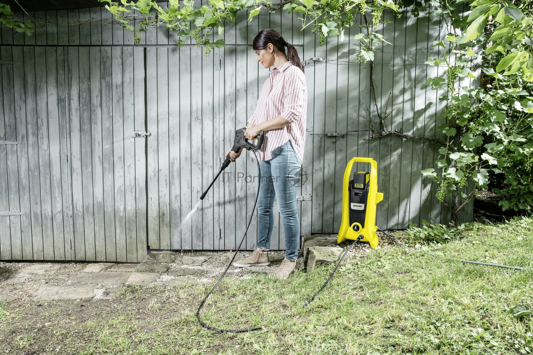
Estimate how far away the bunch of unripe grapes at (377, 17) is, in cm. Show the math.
Opposite edges: (381, 6), (375, 29)
Real size ≈ 17.9 cm
Size in the image = √((381 - 375)² + (29 - 6)²) = 24 px
Focal length ≈ 350 px
Distance = focal length · real size / size in the image = 350 · 17.9 / 24 = 261.0 cm
